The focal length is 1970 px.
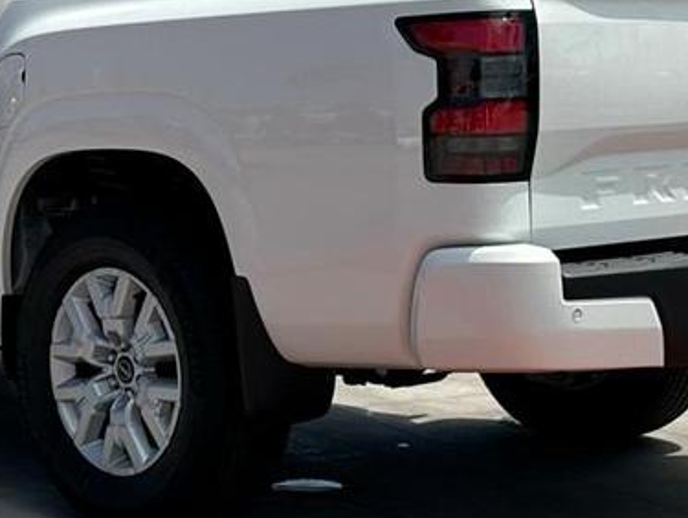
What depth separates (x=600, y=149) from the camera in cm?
496

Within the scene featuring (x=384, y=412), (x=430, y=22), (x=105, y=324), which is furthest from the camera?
(x=384, y=412)

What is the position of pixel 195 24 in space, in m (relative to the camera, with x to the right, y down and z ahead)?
(-0.40, -0.63, 5.24)

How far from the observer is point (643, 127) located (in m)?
5.04

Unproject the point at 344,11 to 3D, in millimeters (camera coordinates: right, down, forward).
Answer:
(1, -615, 4900)

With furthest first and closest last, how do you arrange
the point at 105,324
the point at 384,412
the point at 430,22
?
the point at 384,412 → the point at 105,324 → the point at 430,22

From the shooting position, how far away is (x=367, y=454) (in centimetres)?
704

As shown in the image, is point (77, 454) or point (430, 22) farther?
point (77, 454)

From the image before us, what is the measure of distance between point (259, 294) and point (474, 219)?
67cm

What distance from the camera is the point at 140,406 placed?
5.55 m

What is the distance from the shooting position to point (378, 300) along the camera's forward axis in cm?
494

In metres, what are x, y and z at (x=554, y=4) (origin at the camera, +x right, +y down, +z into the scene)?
(0.52, -0.62, 4.84)

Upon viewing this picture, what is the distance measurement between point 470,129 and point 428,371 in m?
0.91

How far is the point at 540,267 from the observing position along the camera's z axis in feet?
15.7

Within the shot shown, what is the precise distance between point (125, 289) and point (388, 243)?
0.99 meters

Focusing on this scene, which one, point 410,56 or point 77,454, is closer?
point 410,56

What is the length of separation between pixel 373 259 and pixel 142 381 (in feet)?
3.11

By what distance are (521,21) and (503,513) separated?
1983 millimetres

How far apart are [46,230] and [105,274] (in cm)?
39

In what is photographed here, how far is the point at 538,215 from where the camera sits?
15.9 feet

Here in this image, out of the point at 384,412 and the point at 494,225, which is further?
the point at 384,412

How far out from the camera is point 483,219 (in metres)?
4.80

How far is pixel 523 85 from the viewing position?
479 centimetres
